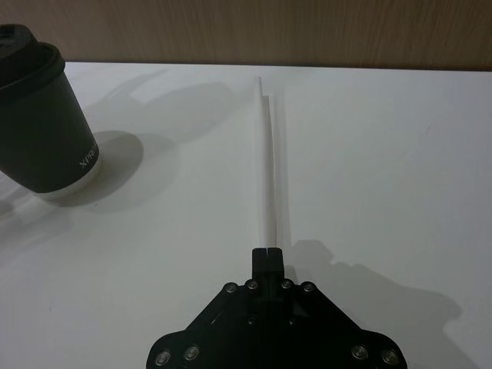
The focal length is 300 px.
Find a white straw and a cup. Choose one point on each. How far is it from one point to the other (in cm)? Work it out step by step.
White straw: at (267, 154), depth ≈ 25.3 cm
Cup: at (42, 115), depth ≈ 19.0 cm
Difference in the image plane ≈ 14.8 cm
Depth difference = 25.3 - 19.0 = 6.3 cm
Straight-line distance = sqrt(difference in the image plane^2 + depth difference^2) = sqrt(14.8^2 + 6.3^2) = 16.1 cm
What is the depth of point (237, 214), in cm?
21.6
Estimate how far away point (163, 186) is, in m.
0.242
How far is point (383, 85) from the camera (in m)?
0.301
